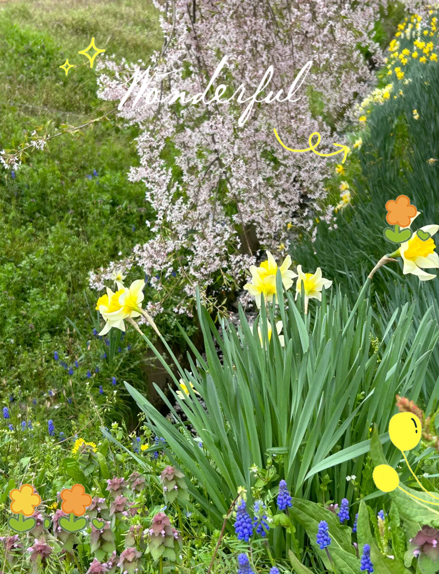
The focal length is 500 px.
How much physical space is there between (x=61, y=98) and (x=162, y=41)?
9.38 feet

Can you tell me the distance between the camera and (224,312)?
9.67 ft

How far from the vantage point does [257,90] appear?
110 inches

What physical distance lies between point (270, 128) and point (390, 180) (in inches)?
34.6

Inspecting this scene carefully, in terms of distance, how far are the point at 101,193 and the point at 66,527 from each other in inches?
190

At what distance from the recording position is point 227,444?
1308mm

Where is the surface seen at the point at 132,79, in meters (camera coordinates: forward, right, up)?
(3.02, -0.53, 1.25)

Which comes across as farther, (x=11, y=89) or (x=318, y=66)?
(x=11, y=89)

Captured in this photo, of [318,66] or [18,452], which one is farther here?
[318,66]

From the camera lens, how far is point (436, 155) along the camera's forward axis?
10.5ft

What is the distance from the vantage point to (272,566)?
48.3 inches

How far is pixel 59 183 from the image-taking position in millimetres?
5484

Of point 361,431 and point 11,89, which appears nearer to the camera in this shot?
point 361,431

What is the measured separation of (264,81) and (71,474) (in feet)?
8.30

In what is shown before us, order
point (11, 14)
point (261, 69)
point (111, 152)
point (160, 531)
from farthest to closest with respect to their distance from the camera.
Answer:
point (11, 14) > point (111, 152) > point (261, 69) > point (160, 531)

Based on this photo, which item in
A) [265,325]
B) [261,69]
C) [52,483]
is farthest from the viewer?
[261,69]

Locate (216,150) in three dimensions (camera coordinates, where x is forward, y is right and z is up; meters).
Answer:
(2.96, -0.02, 0.81)

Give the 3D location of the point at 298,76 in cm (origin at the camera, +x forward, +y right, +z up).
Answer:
(271, 43, 114)

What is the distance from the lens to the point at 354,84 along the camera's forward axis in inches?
151

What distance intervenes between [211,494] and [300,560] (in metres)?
0.27

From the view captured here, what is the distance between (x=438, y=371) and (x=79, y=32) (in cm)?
932

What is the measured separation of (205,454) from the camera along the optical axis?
158 cm

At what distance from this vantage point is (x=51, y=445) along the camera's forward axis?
199 centimetres
